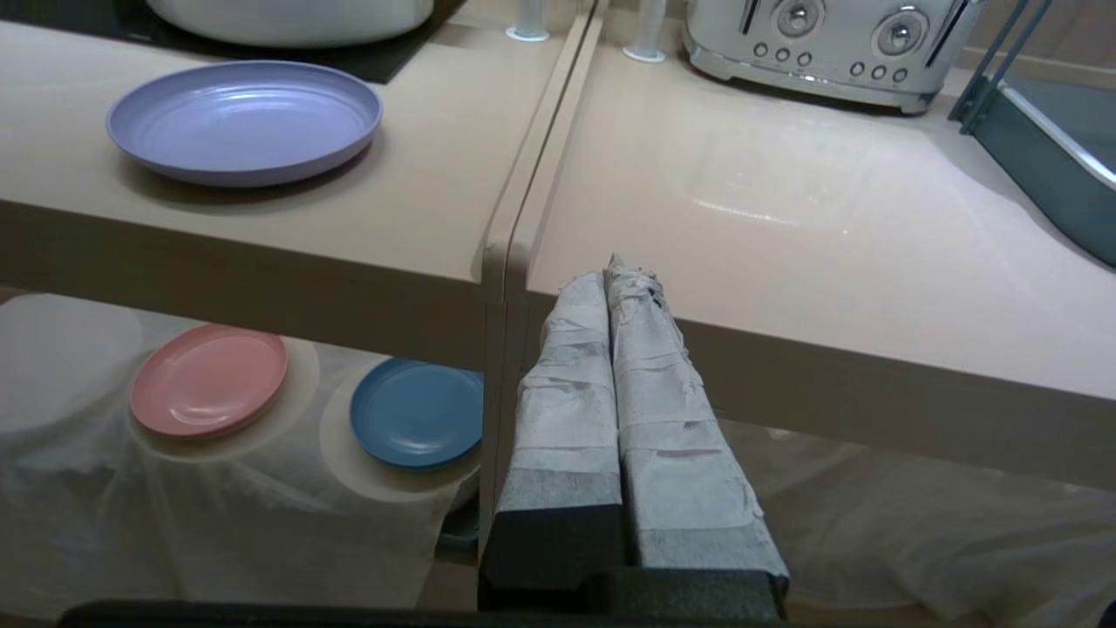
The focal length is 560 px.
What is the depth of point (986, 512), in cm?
72.1
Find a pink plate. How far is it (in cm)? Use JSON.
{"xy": [208, 378], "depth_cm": 76.5}
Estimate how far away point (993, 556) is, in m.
0.753
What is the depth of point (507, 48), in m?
0.650
